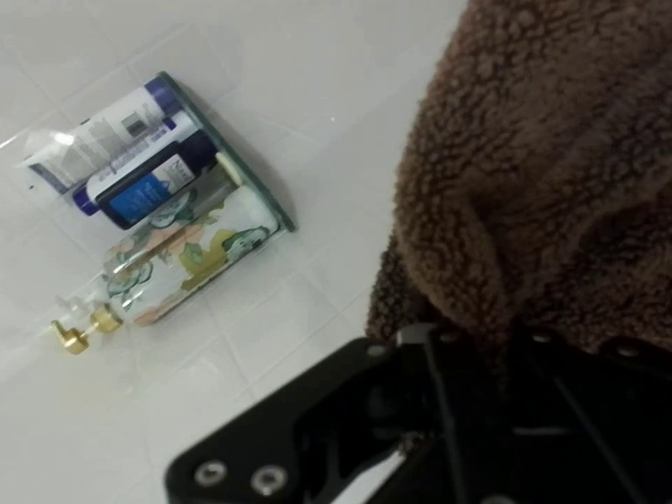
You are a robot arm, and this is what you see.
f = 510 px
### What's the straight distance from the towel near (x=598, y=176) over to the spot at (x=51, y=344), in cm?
Looks like 83.5 cm.

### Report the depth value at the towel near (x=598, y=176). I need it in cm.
Close to 11.9 cm.

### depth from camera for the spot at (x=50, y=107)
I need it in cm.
Maybe 70.3 cm.

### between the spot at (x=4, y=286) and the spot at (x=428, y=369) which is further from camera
Probably the spot at (x=4, y=286).

